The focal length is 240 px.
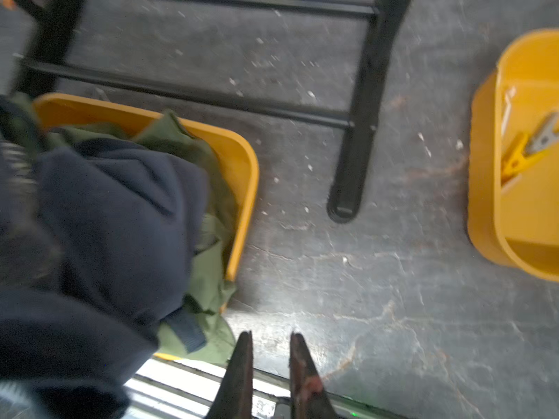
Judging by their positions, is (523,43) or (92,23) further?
(92,23)

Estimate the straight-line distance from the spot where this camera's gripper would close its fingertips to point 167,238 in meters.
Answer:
0.146

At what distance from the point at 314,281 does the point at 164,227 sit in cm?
19.6

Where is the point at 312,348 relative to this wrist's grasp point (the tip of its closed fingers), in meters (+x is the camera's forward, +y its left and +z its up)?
(0.204, -0.043, -0.115)

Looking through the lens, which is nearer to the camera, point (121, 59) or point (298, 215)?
point (298, 215)

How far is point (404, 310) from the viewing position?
0.294 metres

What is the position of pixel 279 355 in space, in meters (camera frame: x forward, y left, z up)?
(0.302, 0.001, -0.175)

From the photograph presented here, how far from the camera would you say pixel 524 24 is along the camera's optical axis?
12.76 inches

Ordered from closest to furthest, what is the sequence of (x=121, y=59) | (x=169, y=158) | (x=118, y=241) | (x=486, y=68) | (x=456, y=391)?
(x=118, y=241), (x=169, y=158), (x=456, y=391), (x=486, y=68), (x=121, y=59)

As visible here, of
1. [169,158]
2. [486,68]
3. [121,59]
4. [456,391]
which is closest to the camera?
[169,158]

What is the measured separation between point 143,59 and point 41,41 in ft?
0.582

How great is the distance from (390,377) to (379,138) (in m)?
0.284

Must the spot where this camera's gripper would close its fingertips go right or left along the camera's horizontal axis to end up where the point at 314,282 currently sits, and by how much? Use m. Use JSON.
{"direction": "right", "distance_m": 0.047}

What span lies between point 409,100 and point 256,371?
39.3 centimetres

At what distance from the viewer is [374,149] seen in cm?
32.2

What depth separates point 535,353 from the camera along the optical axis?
0.273 m

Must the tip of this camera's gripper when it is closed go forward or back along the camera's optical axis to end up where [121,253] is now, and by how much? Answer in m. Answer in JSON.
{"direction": "forward", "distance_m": 0.094}

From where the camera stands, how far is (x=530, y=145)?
0.949ft

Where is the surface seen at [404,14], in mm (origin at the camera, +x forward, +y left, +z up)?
(309, -163, 237)

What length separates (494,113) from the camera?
256mm

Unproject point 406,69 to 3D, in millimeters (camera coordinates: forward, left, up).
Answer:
(332, -178, 183)

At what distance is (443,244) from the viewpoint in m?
0.299

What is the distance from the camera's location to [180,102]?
365 millimetres

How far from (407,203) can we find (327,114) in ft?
0.508

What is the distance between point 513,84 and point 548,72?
3.0 centimetres

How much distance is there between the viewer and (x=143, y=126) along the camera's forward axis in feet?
0.998

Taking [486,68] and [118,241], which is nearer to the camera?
[118,241]
